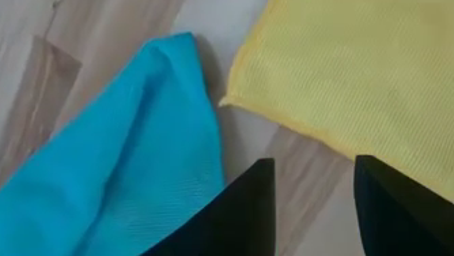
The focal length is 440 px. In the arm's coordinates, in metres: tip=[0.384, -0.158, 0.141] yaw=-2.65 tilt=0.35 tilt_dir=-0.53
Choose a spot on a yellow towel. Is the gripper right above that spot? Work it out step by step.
Yellow towel: at (445, 14)
Spot straight below the gripper: (337, 122)
Offset right in the picture ~ 0.055 m
Offset up in the picture ~ 0.057 m
Picture right, in the arm's axes = (cos(yaw), sin(yaw)) = (cos(-2.65), sin(-2.65)) = (-0.882, -0.472)
Picture up, in the arm's axes = (-sin(yaw), cos(yaw)) = (0.472, -0.882)
Move = offset right * picture right + offset up * picture up = 0.055 * (-0.882, -0.472) + 0.057 * (0.472, -0.882) = (-0.022, -0.076) m
Target = tip + move = (0.384, -0.158) + (-0.022, -0.076) = (0.362, -0.234) m
Distance to move = sqrt((-0.022)**2 + (-0.076)**2) = 0.079 m
Lined up (within 0.02 m)? 0.079 >= 0.02, so no
